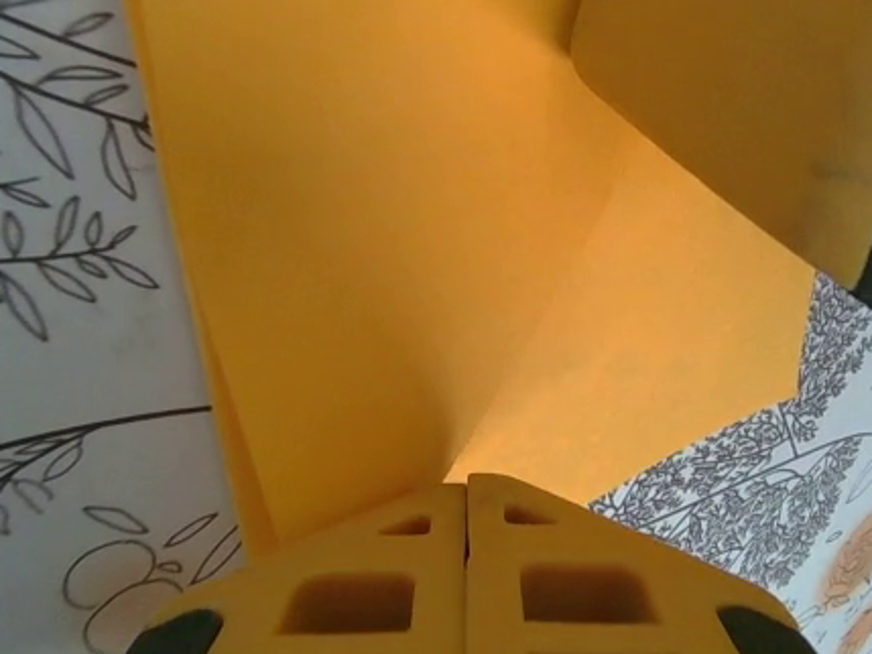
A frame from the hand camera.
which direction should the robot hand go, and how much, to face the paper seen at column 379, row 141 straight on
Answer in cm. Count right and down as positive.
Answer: [-0.9, -4.5]
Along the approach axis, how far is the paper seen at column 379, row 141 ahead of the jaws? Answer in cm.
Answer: 0.6
